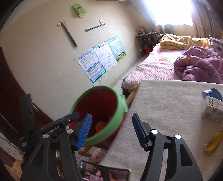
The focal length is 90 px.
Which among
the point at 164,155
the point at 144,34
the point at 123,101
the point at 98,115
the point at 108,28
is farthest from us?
the point at 144,34

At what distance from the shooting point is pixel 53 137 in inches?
2.70

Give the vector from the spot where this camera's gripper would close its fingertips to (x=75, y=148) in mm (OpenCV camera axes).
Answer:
(-35, 13, -68)

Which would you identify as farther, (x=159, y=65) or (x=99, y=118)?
(x=159, y=65)

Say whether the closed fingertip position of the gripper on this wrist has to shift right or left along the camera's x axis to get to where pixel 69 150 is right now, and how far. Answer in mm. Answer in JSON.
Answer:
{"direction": "left", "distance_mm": 34}

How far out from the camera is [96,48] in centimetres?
147.3

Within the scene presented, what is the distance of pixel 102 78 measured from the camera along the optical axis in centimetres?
172.7

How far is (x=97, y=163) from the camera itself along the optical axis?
20.21 inches

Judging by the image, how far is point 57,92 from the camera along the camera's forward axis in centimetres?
120.5

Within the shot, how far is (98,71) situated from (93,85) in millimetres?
280

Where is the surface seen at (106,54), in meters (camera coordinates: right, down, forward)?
(-0.109, -0.825, 1.667)

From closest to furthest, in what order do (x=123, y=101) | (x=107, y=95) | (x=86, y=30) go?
(x=123, y=101), (x=107, y=95), (x=86, y=30)

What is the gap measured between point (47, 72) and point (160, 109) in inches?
56.68

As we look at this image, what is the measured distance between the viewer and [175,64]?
2.339 ft

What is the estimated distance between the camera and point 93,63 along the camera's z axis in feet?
5.002

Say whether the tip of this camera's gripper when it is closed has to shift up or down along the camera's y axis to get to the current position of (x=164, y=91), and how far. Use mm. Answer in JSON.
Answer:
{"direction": "up", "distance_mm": 45}

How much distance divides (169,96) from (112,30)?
202.2 centimetres

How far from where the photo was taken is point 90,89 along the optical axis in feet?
1.211

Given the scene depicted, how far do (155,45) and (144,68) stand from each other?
187.7cm

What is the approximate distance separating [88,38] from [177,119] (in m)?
1.697

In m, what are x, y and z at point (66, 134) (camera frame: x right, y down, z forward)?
(-0.045, 0.040, 0.069)

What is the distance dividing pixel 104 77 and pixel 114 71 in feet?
1.060

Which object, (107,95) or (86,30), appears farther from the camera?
(86,30)

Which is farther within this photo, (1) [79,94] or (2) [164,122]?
(1) [79,94]

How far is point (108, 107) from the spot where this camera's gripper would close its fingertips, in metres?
0.264

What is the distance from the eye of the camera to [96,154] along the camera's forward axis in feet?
1.871

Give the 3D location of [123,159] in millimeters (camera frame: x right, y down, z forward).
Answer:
(31, 171, 175)
